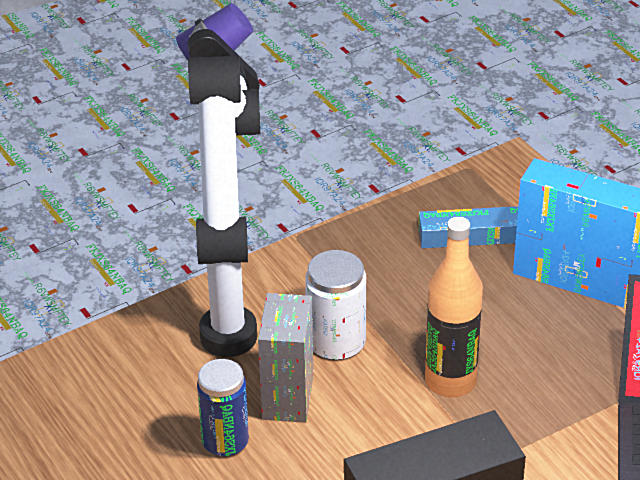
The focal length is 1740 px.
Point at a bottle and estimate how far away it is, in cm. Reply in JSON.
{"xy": [454, 318], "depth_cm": 243.1}
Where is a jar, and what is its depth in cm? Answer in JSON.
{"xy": [222, 407], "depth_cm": 238.4}
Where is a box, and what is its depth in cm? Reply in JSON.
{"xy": [286, 357], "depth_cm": 241.8}
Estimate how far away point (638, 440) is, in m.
2.451
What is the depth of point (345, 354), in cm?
258.6
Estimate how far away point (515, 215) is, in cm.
278.1
